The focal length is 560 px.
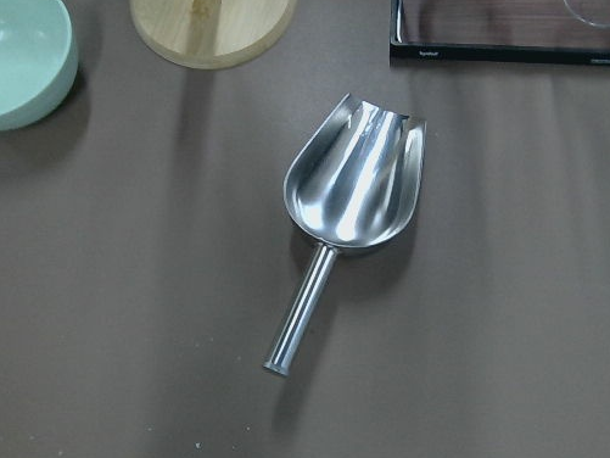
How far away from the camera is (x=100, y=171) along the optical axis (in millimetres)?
474

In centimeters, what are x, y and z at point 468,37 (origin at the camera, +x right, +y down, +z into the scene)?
(14.1, -16.6, 48.6)

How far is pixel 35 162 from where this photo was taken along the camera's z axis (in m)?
0.48

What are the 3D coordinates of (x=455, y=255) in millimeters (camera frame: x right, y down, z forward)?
(117, 20, 431)

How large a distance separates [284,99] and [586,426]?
346mm

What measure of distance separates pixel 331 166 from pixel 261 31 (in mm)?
155

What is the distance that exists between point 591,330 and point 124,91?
425mm

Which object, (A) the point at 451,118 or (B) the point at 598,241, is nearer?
(B) the point at 598,241

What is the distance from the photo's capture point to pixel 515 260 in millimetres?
427

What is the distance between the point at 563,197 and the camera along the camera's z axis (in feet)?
1.45

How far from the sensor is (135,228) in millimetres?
455

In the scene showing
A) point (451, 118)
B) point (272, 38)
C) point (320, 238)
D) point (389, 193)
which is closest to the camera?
point (320, 238)

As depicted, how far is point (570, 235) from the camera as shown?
16.95 inches

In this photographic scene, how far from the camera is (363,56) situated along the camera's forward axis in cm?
49.5

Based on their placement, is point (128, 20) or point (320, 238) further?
point (128, 20)

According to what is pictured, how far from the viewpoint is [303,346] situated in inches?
16.35

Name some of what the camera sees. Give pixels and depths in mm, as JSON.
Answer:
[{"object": "metal scoop", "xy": [354, 193], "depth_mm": 420}]
